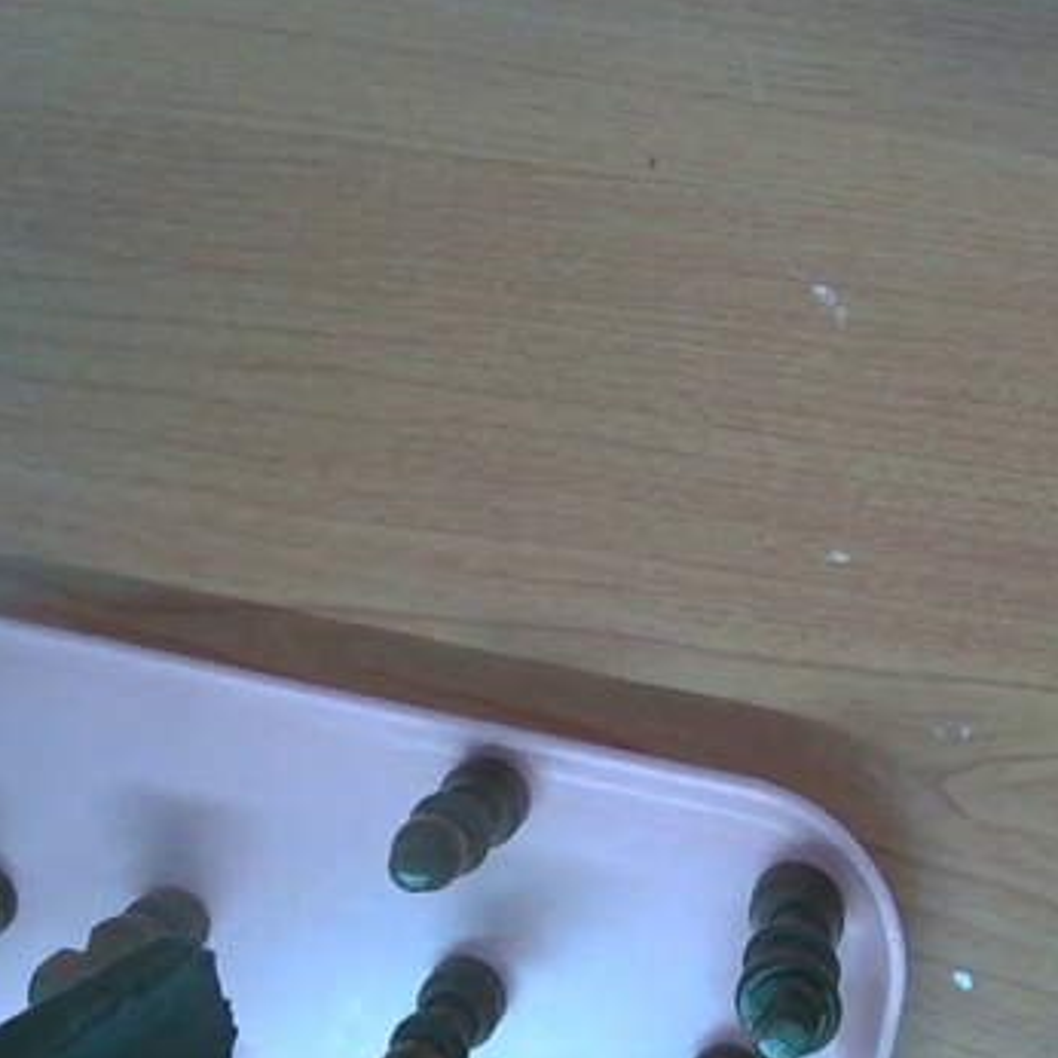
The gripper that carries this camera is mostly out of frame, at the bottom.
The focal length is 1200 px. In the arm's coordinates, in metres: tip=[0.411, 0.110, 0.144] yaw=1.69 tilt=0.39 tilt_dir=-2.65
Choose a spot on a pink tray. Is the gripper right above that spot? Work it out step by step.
Pink tray: at (105, 769)
Spot straight below the gripper: (802, 718)
Gap right in the image: about -0.142 m
Gap up in the image: about -0.016 m
Image right, in the arm's axes = (cos(yaw), sin(yaw)) = (cos(1.69), sin(1.69)) = (-0.119, 0.993)
Image up, in the arm's axes = (-sin(yaw), cos(yaw)) = (-0.993, -0.119)
Move = gap right * image right + gap up * image up = -0.142 * (-0.119, 0.993) + (-0.016) * (-0.993, -0.119) = (0.033, -0.139) m
New position = tip + move = (0.411, 0.110) + (0.033, -0.139) = (0.444, -0.029) m
Distance to move = sqrt(0.033^2 + (-0.139)^2) = 0.143 m
Lined up (within 0.02 m)? 0.143 >= 0.02, so no
